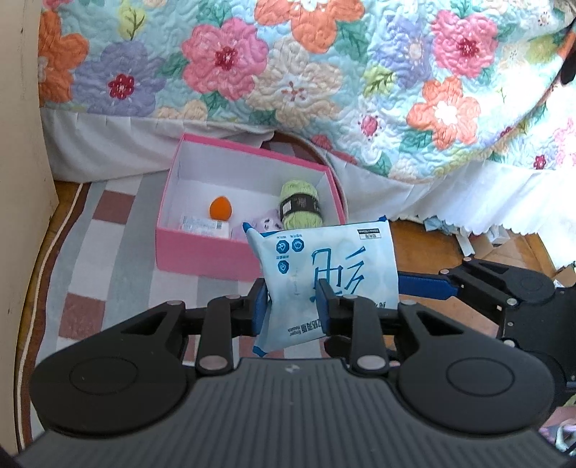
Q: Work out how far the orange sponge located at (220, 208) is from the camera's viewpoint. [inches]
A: 17.4 in
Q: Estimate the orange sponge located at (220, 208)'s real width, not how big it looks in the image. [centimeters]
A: 3.9 cm
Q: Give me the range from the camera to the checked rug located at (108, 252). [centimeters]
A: 34.2 cm
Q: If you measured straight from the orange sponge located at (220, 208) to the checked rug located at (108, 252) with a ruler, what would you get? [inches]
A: 8.0 in
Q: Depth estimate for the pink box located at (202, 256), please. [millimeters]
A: 345 mm
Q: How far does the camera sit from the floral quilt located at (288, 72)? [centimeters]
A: 37.7 cm
